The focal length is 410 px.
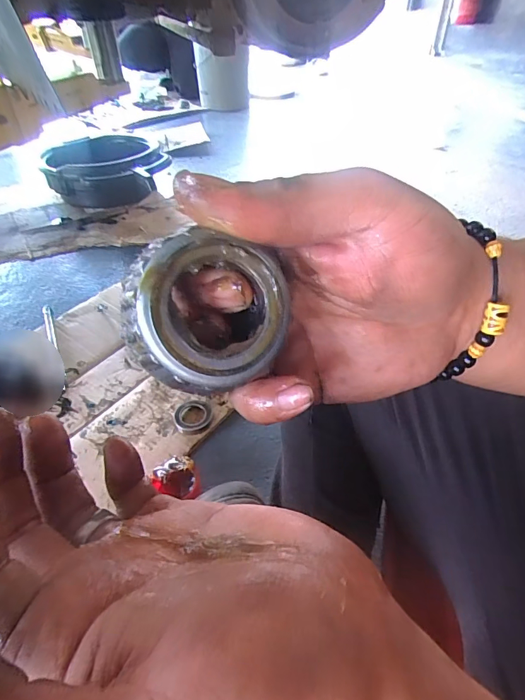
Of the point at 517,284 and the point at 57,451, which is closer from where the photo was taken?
the point at 57,451

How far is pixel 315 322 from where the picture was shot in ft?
0.555

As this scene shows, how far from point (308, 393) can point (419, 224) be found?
0.211 feet

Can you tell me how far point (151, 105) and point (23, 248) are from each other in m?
1.703

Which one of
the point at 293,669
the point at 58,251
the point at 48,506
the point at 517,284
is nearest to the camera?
the point at 293,669

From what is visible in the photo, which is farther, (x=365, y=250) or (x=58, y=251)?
(x=58, y=251)

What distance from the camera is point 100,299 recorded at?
2.995ft

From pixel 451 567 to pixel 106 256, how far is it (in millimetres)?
1026

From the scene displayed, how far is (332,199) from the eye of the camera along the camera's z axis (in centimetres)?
12.8

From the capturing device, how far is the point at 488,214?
4.043 ft

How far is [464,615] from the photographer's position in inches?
12.54

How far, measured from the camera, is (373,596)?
0.125 meters

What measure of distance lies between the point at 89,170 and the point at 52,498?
1.236 metres

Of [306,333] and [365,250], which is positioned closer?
[365,250]

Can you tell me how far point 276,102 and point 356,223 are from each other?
2634 mm

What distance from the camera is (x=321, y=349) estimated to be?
17.1cm

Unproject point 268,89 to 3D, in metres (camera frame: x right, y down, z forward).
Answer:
(0.035, -1.501, 2.390)

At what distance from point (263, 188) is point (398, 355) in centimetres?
8.5

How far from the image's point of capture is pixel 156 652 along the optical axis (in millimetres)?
89

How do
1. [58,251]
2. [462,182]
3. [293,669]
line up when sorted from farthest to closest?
1. [462,182]
2. [58,251]
3. [293,669]

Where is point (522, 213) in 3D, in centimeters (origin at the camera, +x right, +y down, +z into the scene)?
(77.3, -40.7, 123.4)

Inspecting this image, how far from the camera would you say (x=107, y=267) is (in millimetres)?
1045

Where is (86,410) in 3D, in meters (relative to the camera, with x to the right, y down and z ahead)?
(-0.299, 0.102, 0.701)
